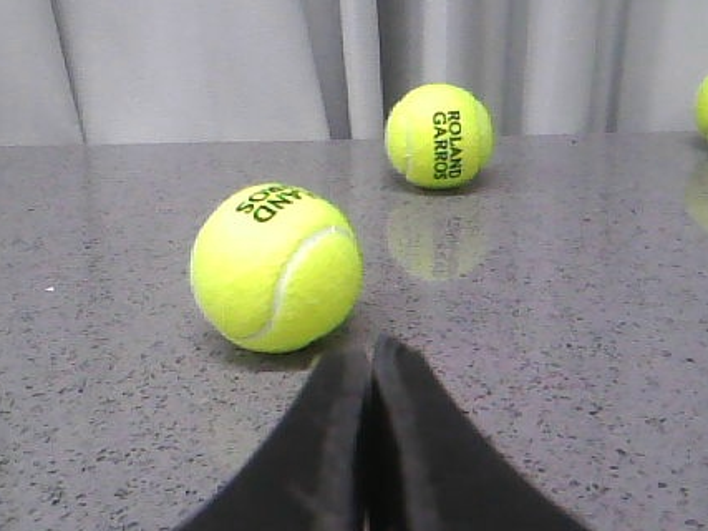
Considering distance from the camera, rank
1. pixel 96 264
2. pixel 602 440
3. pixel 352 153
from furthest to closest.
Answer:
pixel 352 153 > pixel 96 264 > pixel 602 440

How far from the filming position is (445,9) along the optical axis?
616 mm

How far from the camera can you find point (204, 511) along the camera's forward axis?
7.6 centimetres

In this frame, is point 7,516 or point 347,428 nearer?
point 347,428

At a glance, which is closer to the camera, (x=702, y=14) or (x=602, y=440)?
(x=602, y=440)

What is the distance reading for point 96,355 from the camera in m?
0.343

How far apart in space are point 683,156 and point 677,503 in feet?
1.284

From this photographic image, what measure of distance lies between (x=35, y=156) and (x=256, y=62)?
187 millimetres

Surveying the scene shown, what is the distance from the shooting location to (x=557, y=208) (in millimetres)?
488

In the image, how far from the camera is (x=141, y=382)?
1.057ft

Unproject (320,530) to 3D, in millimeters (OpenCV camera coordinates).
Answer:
(-3, 23, 73)

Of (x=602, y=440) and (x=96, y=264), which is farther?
(x=96, y=264)

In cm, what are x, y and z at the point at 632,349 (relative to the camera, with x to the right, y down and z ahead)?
(11.3, 3.4, 33.1)

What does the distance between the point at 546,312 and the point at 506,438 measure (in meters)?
0.099

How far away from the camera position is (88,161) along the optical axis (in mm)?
623

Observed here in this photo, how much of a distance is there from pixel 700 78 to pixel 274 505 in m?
0.652

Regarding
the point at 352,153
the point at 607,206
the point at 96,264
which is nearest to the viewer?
the point at 96,264

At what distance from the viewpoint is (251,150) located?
638 mm

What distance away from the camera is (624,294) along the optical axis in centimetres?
37.8

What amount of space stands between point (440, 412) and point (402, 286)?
0.298 m

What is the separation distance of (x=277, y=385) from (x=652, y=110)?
1.554ft

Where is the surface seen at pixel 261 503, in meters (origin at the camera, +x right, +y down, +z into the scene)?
(-0.009, 0.022, 0.078)

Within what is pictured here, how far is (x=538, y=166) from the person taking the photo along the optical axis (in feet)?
1.865
